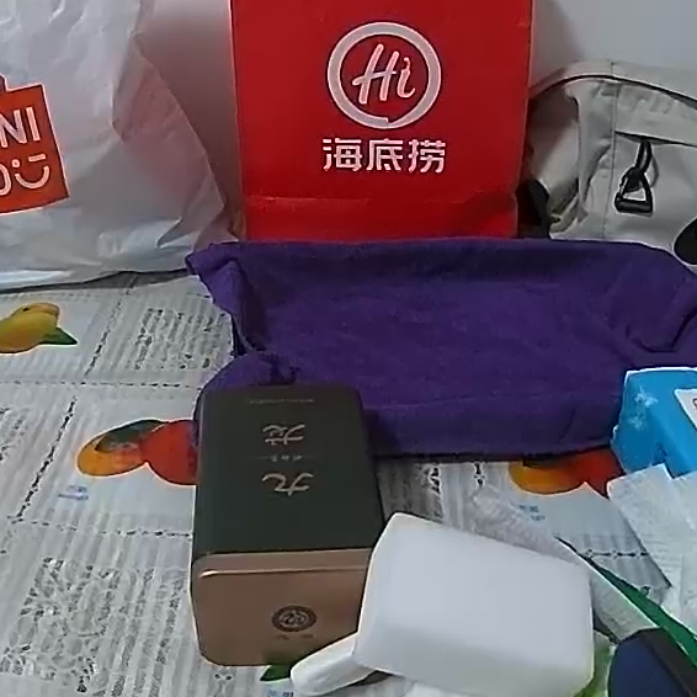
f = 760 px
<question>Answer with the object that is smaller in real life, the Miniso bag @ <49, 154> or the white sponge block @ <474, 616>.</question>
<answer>white sponge block</answer>
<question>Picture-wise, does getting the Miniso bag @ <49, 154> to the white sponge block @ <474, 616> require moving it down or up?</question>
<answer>down</answer>
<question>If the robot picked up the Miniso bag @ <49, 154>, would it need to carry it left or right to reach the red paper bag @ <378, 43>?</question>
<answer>right</answer>
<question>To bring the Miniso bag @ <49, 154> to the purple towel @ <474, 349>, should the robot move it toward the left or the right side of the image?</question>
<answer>right</answer>
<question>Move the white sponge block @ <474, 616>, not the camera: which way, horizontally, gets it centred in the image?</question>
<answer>left</answer>
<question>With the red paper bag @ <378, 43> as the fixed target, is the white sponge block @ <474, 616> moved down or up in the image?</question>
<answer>up</answer>
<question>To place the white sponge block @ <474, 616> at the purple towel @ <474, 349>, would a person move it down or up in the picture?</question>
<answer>up</answer>
